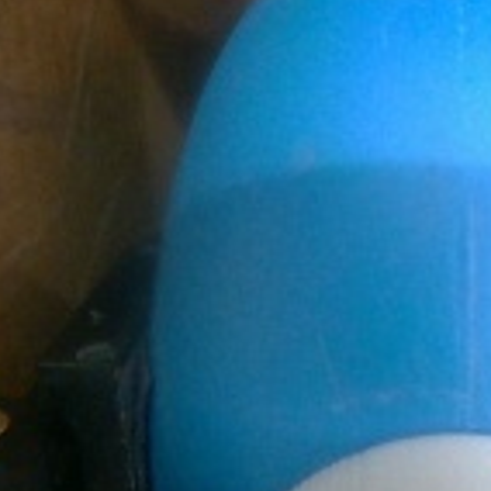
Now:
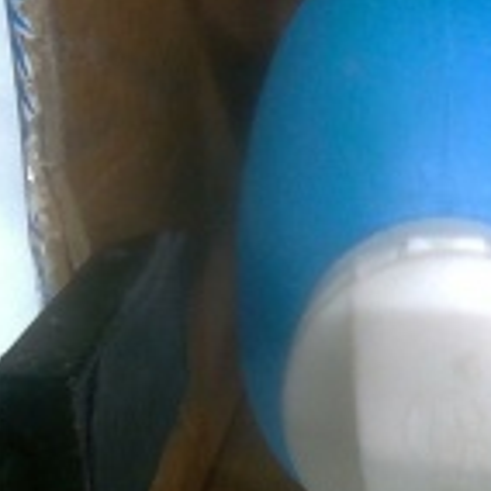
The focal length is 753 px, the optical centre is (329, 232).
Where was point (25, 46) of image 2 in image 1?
out of view
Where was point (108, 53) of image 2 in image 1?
out of view
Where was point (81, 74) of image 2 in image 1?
out of view
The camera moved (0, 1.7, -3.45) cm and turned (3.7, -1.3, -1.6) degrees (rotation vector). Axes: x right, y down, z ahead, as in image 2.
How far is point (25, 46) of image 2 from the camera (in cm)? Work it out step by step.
Same point in image 1: out of view, so can't triangulate
Depth ≈ 9.1 cm
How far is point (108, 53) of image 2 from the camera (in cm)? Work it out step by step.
Same point in image 1: out of view, so can't triangulate
Depth ≈ 11.0 cm
